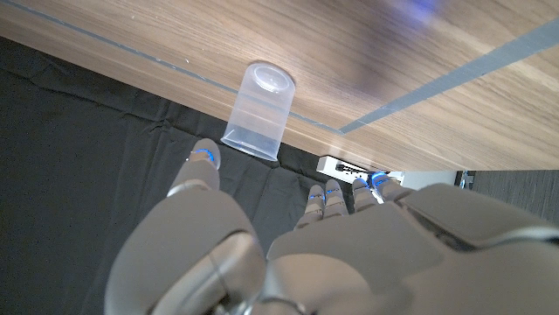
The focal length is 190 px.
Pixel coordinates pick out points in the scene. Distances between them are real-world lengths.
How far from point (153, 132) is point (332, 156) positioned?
23.22 inches

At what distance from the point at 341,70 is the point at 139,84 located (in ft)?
1.829

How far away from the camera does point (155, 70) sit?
1.233ft

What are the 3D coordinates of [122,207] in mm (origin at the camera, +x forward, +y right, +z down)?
(661, -539, 128)

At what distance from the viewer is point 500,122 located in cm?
19.2

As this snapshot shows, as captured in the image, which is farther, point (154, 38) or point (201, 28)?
point (154, 38)

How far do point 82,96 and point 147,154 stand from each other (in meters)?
0.252

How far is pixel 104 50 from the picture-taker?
0.362 meters

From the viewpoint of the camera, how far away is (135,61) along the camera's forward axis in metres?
0.366

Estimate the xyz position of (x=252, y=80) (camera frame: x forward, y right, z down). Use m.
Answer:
(0.236, -0.034, -0.097)

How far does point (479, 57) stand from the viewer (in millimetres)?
135

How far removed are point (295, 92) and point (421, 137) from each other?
0.625 ft

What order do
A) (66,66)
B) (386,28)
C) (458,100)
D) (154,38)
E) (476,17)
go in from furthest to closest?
(66,66) → (154,38) → (458,100) → (386,28) → (476,17)

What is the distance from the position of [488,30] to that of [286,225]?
25.53 inches

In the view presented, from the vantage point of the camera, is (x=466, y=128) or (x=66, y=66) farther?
(x=66, y=66)

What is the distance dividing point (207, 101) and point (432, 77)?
433mm

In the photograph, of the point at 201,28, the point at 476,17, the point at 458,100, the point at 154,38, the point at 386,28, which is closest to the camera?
the point at 476,17

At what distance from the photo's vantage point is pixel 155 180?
66.4 cm

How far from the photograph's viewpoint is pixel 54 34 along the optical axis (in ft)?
1.220

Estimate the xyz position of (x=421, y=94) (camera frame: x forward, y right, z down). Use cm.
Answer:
(19.0, 13.9, -6.6)

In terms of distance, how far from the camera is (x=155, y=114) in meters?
0.642

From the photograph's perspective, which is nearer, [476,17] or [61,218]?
[476,17]

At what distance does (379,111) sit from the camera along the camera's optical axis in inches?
9.77
